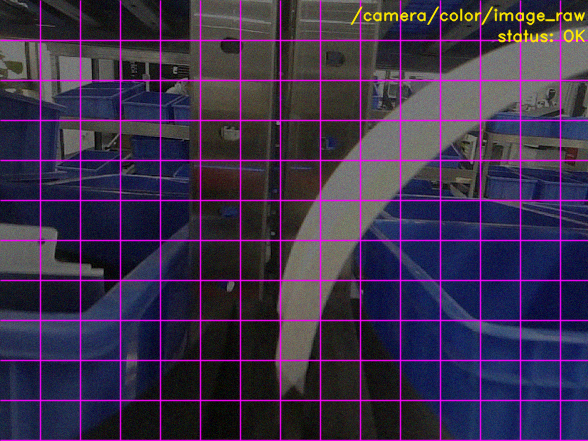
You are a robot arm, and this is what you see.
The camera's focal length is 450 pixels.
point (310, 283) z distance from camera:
9.3 cm
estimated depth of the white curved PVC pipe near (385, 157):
8.7 cm
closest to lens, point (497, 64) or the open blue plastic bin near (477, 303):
Point (497, 64)
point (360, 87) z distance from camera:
26.5 cm
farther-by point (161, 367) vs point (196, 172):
5.0 cm
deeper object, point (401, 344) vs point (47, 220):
Point (47, 220)
